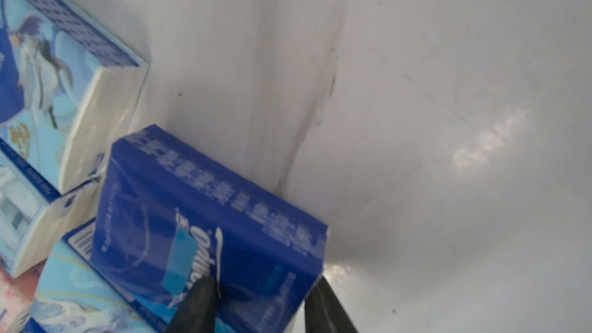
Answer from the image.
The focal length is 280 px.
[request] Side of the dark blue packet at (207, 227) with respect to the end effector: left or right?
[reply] Left
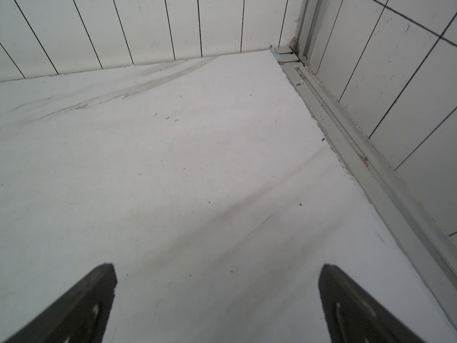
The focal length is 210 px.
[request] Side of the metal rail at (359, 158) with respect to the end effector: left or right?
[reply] Right
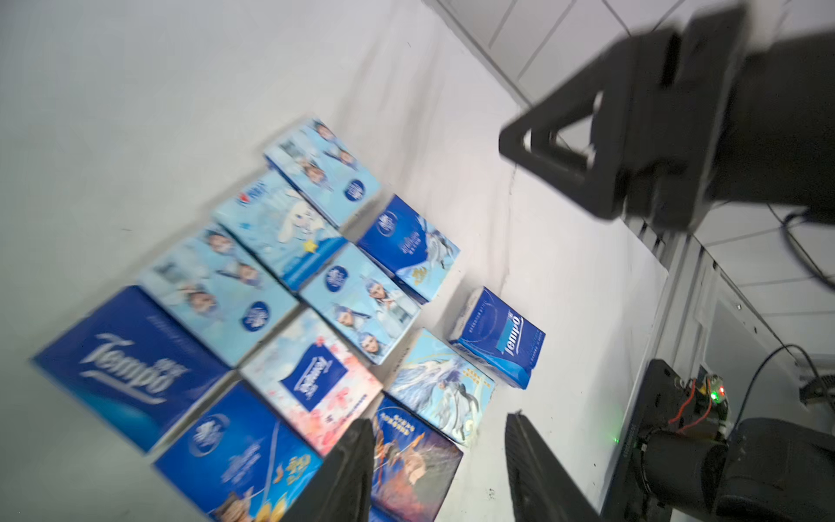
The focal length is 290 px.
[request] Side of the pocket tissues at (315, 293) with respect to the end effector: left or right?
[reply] Left
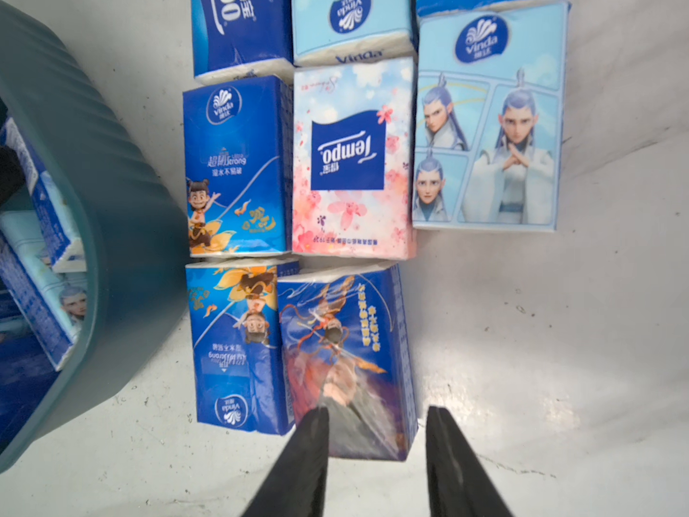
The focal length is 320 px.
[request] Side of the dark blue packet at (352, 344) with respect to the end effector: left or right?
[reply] Left
